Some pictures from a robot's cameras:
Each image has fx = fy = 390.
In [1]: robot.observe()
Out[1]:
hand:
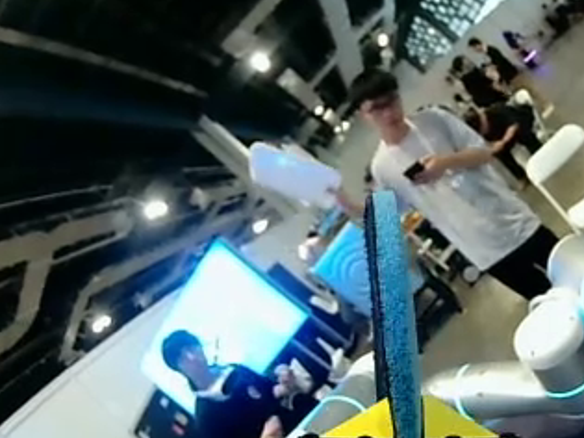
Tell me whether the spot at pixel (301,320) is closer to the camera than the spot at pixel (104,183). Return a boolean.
True
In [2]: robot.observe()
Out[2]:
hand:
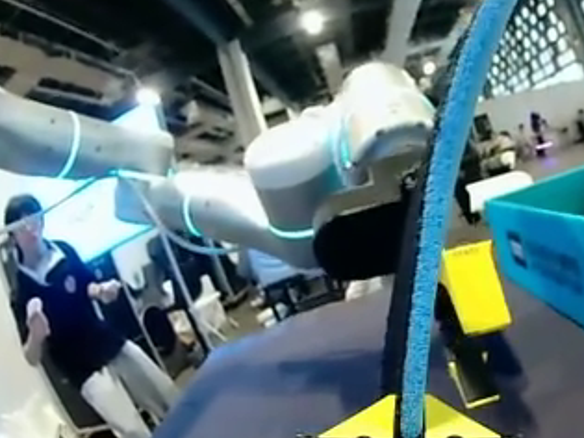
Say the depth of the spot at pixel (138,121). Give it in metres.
2.03
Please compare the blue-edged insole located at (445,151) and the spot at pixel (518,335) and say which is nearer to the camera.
blue-edged insole located at (445,151)
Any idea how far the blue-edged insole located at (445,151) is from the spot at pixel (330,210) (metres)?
0.19
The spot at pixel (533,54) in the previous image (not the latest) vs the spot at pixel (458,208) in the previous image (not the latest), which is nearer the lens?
spot at pixel (458,208) in the previous image (not the latest)
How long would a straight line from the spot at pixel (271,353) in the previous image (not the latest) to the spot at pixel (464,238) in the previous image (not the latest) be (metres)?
1.23
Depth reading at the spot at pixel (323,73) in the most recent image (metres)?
7.51
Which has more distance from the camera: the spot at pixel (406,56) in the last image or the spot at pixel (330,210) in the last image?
spot at pixel (406,56) in the last image
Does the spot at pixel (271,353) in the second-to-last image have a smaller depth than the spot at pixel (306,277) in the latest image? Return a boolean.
True
